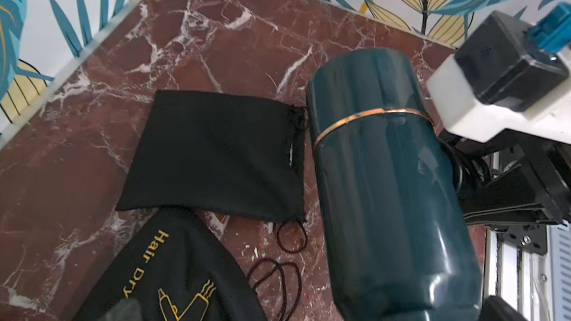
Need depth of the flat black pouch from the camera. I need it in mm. 507
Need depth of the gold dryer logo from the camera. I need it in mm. 368
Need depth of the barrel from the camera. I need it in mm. 144
